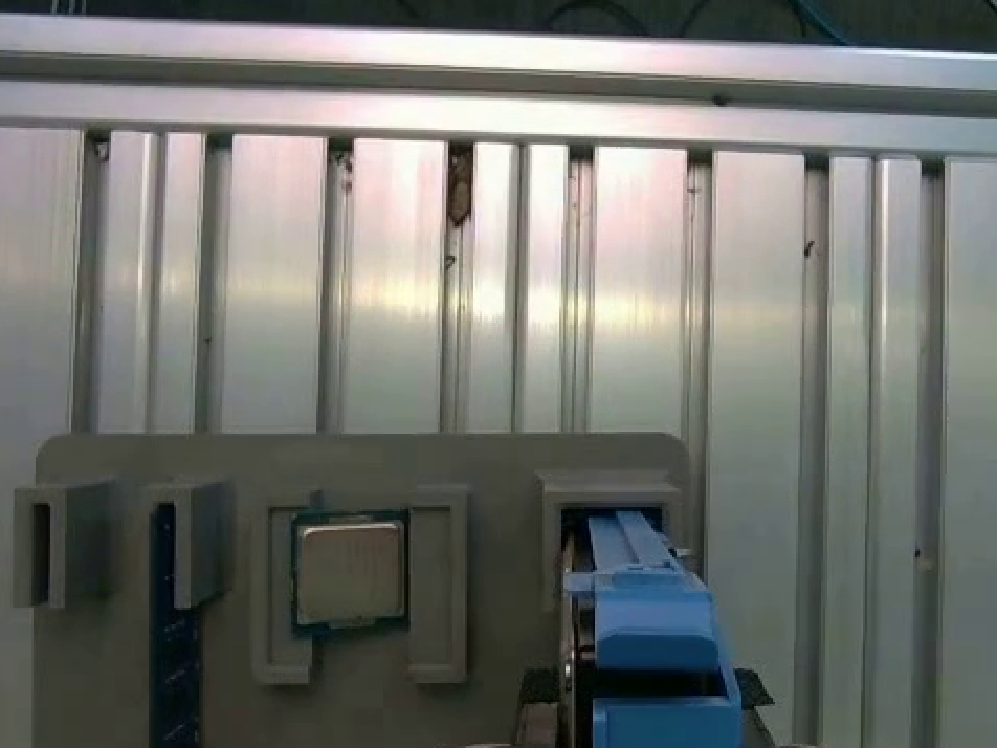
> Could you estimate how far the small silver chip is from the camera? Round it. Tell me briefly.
Roughly 10 in.
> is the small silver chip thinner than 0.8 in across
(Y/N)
N
